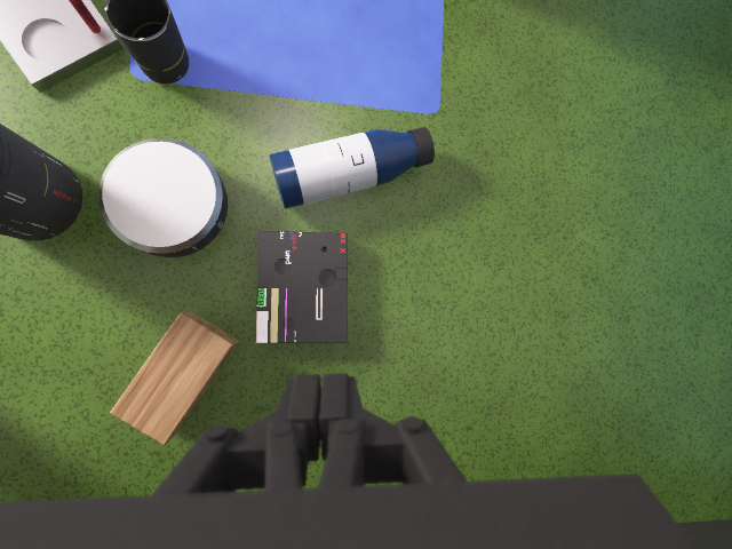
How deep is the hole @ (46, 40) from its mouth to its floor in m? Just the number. 0.004
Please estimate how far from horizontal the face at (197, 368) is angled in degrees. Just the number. 0
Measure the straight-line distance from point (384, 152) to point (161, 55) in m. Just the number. 0.175
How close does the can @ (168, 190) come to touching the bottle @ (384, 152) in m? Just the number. 0.040
